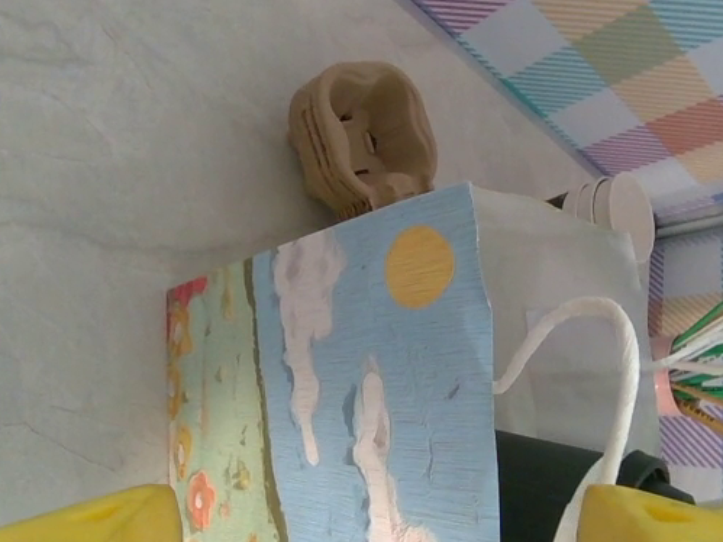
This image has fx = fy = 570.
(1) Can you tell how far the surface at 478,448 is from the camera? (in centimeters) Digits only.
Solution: 17.3
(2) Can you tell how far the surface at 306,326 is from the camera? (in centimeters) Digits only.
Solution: 25.4
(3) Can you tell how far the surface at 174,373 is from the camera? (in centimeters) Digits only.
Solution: 37.1
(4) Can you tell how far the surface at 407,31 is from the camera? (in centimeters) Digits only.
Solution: 59.4
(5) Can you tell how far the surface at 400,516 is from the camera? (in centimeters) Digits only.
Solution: 20.0
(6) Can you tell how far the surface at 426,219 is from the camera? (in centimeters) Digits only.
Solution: 19.1
